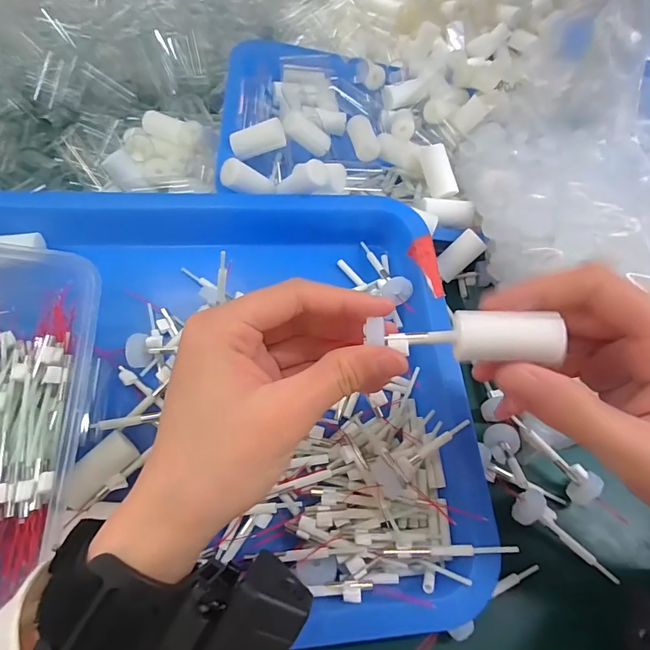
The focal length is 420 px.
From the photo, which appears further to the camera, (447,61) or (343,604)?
(447,61)

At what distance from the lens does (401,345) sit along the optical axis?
180 millimetres

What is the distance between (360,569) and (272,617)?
6.9cm

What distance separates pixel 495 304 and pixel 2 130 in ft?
1.532

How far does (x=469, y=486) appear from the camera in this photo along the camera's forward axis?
8.96 inches

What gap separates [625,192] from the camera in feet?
0.863

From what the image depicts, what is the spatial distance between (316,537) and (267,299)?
13.6 cm

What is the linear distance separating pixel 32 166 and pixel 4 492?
1.022 feet

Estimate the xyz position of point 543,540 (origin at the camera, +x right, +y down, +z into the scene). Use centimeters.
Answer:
(12.5, 12.3, 24.2)

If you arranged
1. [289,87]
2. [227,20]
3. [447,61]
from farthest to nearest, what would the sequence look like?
1. [227,20]
2. [447,61]
3. [289,87]

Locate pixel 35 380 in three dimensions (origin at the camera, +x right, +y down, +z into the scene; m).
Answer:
(-0.145, 0.028, 0.213)

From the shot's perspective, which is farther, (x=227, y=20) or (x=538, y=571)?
(x=227, y=20)

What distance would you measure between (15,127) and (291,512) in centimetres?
43.7

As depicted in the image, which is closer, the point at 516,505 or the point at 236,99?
the point at 516,505

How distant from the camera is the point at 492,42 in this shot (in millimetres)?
527

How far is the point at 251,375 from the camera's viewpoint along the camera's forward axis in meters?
0.164

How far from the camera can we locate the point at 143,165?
332 mm

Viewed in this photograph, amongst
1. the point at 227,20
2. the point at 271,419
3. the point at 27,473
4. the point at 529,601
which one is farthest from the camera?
the point at 227,20

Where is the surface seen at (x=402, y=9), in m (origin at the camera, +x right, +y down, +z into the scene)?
(0.092, -0.373, 0.503)

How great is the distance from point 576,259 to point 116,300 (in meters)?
0.301

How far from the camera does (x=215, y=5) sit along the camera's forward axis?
48.1 centimetres

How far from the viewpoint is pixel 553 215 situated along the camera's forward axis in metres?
0.283

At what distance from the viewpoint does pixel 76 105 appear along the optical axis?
1.373 feet
